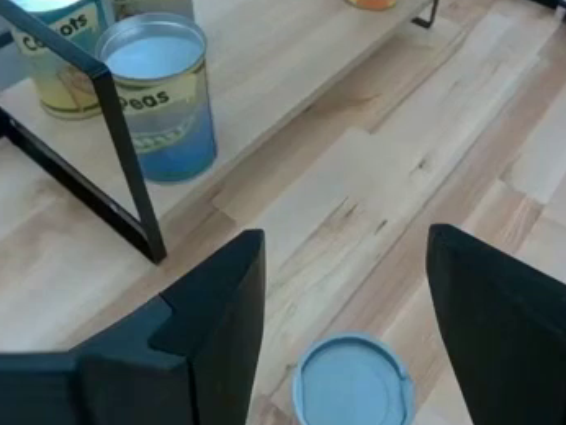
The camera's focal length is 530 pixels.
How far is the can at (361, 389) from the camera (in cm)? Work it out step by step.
Physical span ≈ 6.5 cm
Endpoints: (291, 389), (413, 389)
Apparent span = 413 - 291 = 122 px
Depth = focal length · physical span / apparent span = 530 · 6.5 / 122 = 28.2 cm
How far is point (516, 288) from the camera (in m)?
0.07
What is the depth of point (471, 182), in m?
0.46
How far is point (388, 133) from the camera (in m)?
0.49
